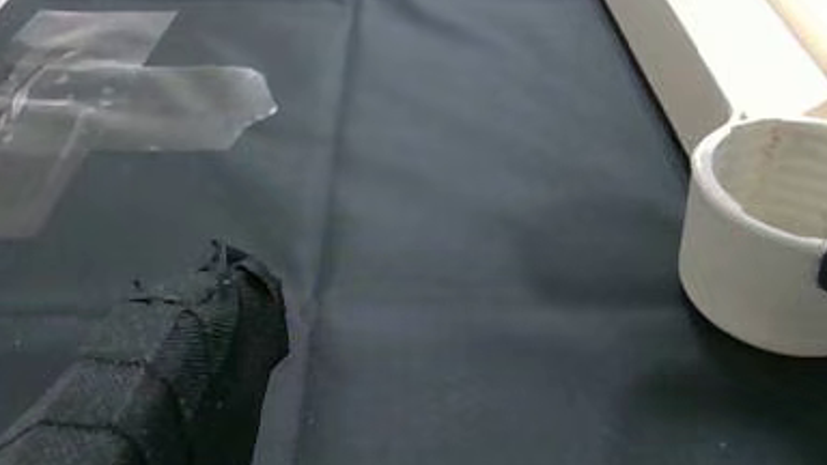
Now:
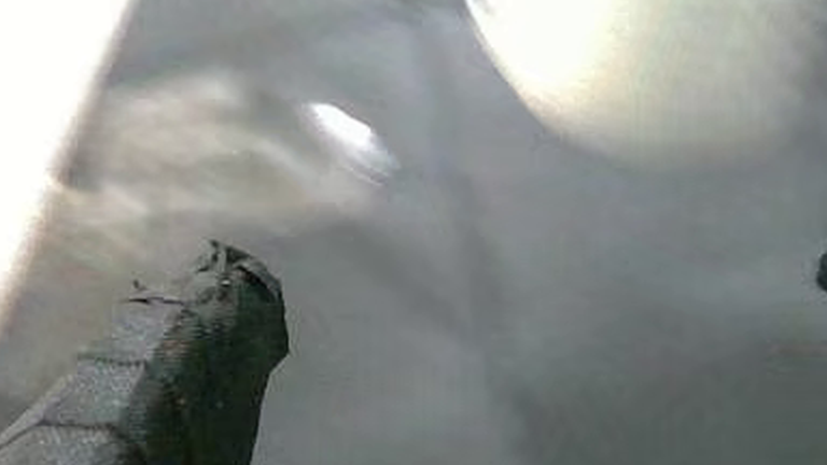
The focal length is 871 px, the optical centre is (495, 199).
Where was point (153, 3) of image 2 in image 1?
out of view
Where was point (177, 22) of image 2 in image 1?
out of view
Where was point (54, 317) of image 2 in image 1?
out of view
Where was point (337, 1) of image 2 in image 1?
out of view
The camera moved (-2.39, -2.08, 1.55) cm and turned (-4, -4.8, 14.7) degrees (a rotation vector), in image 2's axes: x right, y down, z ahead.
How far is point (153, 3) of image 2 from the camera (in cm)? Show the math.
In image 1: out of view, so can't triangulate
Depth by eye ≈ 45.4 cm
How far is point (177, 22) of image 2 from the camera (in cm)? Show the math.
In image 1: out of view, so can't triangulate
Depth by eye ≈ 42.8 cm
